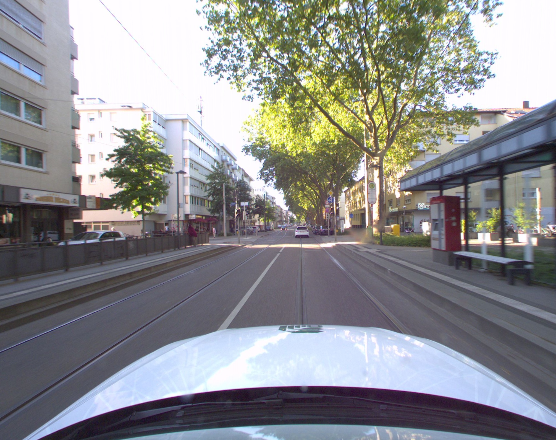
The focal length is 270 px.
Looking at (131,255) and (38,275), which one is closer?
(38,275)

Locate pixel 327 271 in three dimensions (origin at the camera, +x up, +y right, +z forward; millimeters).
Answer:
(-1679, 1638, 8657)

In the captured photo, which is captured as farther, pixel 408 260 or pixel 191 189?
pixel 191 189

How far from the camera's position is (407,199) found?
128 feet

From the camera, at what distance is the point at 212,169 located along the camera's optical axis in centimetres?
5079

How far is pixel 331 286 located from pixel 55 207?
2027 centimetres

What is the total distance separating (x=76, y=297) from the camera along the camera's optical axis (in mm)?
5966

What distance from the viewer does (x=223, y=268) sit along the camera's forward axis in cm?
1022

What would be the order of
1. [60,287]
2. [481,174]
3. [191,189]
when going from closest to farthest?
1. [481,174]
2. [60,287]
3. [191,189]

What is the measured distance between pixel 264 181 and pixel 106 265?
3233 cm

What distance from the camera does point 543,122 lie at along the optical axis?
3.25m

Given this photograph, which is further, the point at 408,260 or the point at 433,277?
the point at 408,260

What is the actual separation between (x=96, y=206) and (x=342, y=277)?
19.2m

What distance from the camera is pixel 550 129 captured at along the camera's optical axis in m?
3.14

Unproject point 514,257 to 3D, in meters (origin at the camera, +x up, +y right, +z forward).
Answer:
(-0.85, 5.43, 5.75)

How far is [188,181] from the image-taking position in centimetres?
4027

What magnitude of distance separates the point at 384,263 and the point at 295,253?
7474 mm

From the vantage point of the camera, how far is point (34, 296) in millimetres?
5468

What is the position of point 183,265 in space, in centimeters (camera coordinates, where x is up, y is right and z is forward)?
(-173, -361, 1068)

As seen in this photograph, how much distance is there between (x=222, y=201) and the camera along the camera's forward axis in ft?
136

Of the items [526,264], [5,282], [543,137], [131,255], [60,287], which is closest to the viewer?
[543,137]

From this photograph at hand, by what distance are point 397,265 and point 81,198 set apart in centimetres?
1996

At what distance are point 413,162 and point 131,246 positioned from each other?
35.1 m
